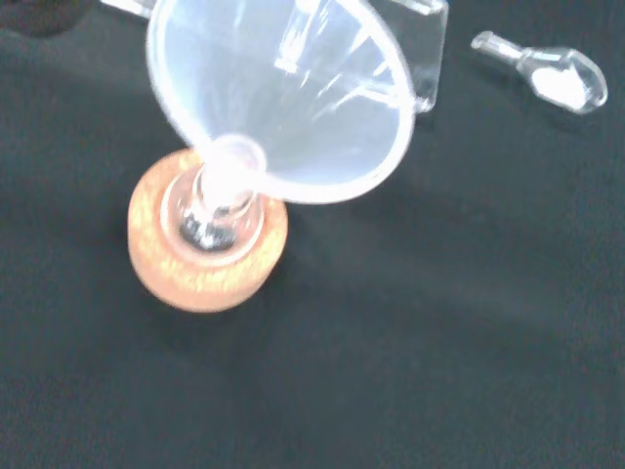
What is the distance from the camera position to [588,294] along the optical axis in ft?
1.260

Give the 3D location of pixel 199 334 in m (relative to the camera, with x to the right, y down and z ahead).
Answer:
(-0.059, 0.051, 0.305)

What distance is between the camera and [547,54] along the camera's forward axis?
433mm

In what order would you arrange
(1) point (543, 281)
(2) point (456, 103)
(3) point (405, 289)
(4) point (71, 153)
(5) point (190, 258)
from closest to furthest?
(5) point (190, 258), (4) point (71, 153), (3) point (405, 289), (1) point (543, 281), (2) point (456, 103)

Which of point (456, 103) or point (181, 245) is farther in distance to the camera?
point (456, 103)

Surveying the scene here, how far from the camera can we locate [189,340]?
11.92 inches

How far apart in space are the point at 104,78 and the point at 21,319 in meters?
0.143

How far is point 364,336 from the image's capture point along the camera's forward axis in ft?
1.083

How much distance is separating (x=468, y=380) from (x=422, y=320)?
0.041m

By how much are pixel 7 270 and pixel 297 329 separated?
0.480ft

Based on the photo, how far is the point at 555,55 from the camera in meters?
0.433

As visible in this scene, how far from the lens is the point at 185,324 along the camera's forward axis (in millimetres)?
305

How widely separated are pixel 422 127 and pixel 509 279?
0.114 meters

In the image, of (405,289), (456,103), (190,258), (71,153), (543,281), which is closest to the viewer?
(190,258)

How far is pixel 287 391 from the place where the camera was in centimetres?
30.7

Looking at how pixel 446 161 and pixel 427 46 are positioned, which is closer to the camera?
pixel 446 161

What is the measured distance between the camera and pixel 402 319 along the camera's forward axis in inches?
13.41

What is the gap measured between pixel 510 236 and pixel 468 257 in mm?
36

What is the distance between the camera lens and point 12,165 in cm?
31.0

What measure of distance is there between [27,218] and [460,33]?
0.317 m

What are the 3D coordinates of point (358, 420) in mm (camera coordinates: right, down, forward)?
(23, 97, 312)

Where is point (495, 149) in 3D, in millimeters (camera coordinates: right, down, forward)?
(123, -58, 407)

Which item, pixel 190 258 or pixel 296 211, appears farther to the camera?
pixel 296 211
